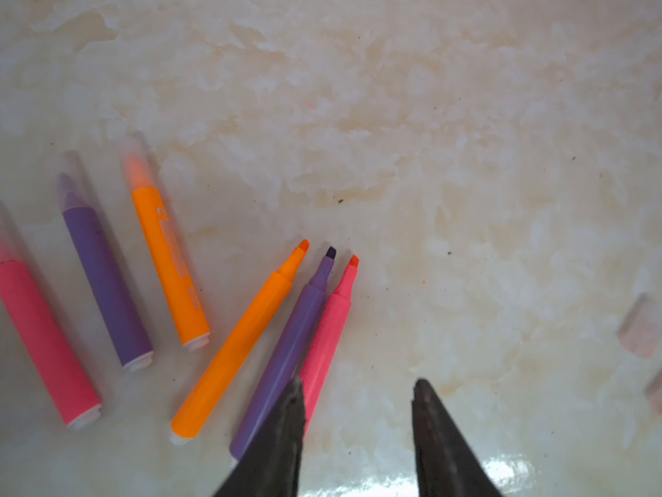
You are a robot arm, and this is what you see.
To grab the purple pen near (111, 292), should the gripper head right or left in the camera's view?
(A) left
(B) right
Answer: (A)
Cutting the photo along a vertical line between the purple pen near (111, 292) and the pink pen near (316, 365), which half, right or left, would the pink pen near (316, 365) end up in?
(A) left
(B) right
Answer: (B)
To push the pink pen near (316, 365) away from the orange highlighter pen near (185, 306), which side of the pink pen near (316, 365) does my hand go on, left or right, from the camera's view?
(A) right
(B) left
Answer: (B)
